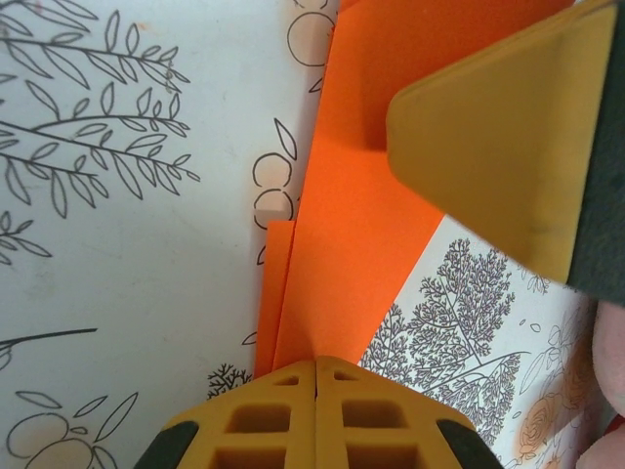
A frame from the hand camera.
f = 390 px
Question: Tell me the distance from the camera to the plane at pixel [356, 225].
Options: 13.4 centimetres | 20.0 centimetres | 9.0 centimetres
Answer: 9.0 centimetres

Question: To center the plane at pixel [356, 225] on the gripper's axis, what sideways and vertical motion is required?
Options: right by 0.9 centimetres, up by 3.5 centimetres | right by 0.9 centimetres, down by 3.5 centimetres
Answer: right by 0.9 centimetres, up by 3.5 centimetres

